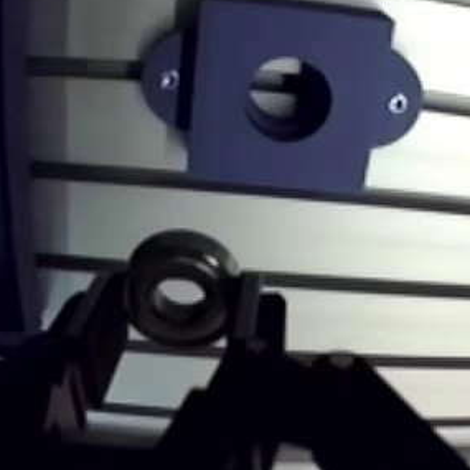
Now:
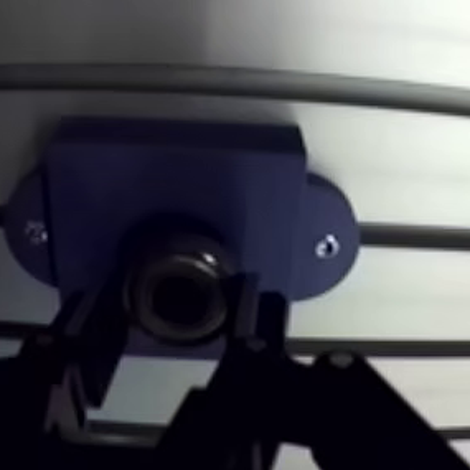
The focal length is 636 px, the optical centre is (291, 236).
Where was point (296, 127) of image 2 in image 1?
[380, 12]
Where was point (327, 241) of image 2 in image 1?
[398, 98]
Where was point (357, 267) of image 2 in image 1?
[417, 125]
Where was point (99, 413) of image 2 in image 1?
hidden
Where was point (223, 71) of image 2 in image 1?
out of view
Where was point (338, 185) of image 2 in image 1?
[408, 59]
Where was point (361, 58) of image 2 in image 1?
out of view
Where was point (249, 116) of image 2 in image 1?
[345, 0]
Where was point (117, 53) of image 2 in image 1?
out of view
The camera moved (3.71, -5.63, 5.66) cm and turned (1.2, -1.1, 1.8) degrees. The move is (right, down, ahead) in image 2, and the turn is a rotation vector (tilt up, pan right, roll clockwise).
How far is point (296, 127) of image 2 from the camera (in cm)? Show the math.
Same point in image 1: (380, 12)
Lens distortion: too large to triangulate
Depth by eye ≈ 19.3 cm
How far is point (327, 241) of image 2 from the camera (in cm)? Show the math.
Same point in image 1: (398, 98)
Lens distortion: small
Corrected for the turn = (398, 98) rotated by (-1.2, 1.1, -1.8) degrees = (406, 108)
Parallax in y = 108 − 241 = -133 px
Pixels from centre = 108 − 236 = -128 px
Depth = (focal length × move down − pixels from centre × move ahead) ÷ parallax = (636 × (-5.63) − (-128) × 5.66) ÷ (-133) = (-3580.68 − (-724.48)) ÷ (-133) = -2856.2 ÷ (-133) = 21.5 cm
